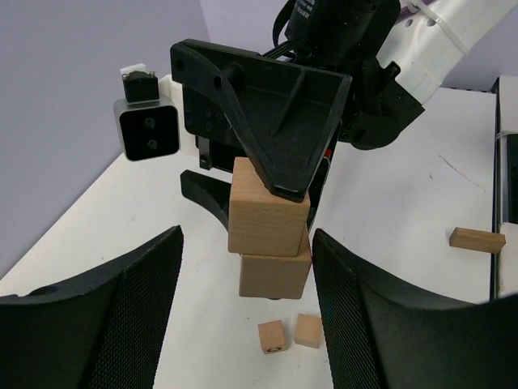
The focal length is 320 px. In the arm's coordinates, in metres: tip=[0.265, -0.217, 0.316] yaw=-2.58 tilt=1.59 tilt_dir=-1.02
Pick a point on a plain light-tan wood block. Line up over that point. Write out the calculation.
Plain light-tan wood block: pixel (267, 223)
Going straight down, the gripper lands at: (245, 234)
Error right in the image ≈ 0.013 m
Error up in the image ≈ -0.011 m (measured parallel to the ground, though from here the point appears above the landing spot)
Image right, in the arm's axes = (cos(yaw), sin(yaw)) = (cos(-2.58), sin(-2.58)) = (-0.846, -0.533)
Image up, in the arm's axes = (-sin(yaw), cos(yaw)) = (0.533, -0.846)
Move = error right · image right + error up · image up = 0.013 · (-0.846, -0.533) + (-0.011) · (0.533, -0.846) = (-0.017, 0.002) m
Target = tip + move = (0.265, -0.217) + (-0.017, 0.002) = (0.248, -0.215) m
Length of the move = √((-0.017)² + 0.002²) = 0.017 m
Already lined up (within 0.02 m)? 0.017 < 0.02, so yes
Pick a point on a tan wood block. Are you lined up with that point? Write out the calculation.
Tan wood block: pixel (269, 277)
Going straight down, the gripper lands at: (245, 234)
Error right in the image ≈ 0.010 m
Error up in the image ≈ -0.018 m
Image right, in the arm's axes = (cos(yaw), sin(yaw)) = (cos(-2.58), sin(-2.58)) = (-0.846, -0.533)
Image up, in the arm's axes = (-sin(yaw), cos(yaw)) = (0.533, -0.846)
Move = error right · image right + error up · image up = 0.010 · (-0.846, -0.533) + (-0.018) · (0.533, -0.846) = (-0.018, 0.010) m
Target = tip + move = (0.265, -0.217) + (-0.018, 0.010) = (0.247, -0.207) m
Length of the move = √((-0.018)² + 0.010²) = 0.021 m
Lined up (within 0.02 m)? 0.021 ≥ 0.02, so no
